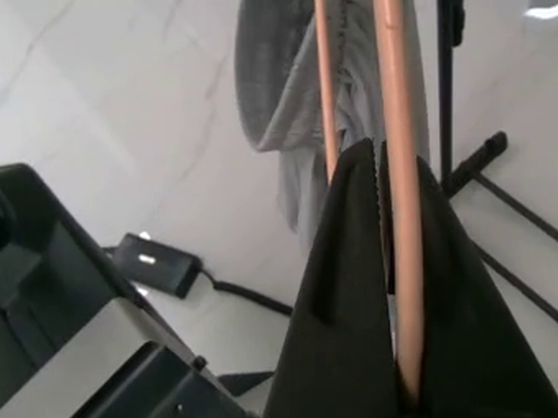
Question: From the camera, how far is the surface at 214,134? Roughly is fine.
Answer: Around 5 feet.

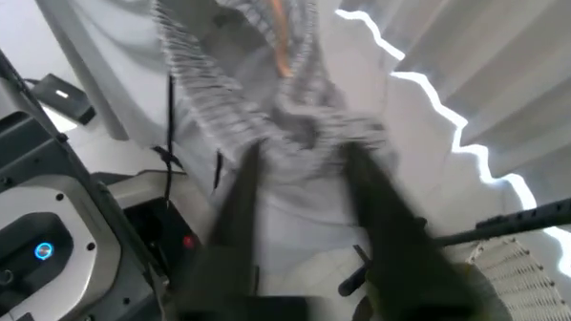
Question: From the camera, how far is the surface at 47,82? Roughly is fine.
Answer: Around 3 feet.

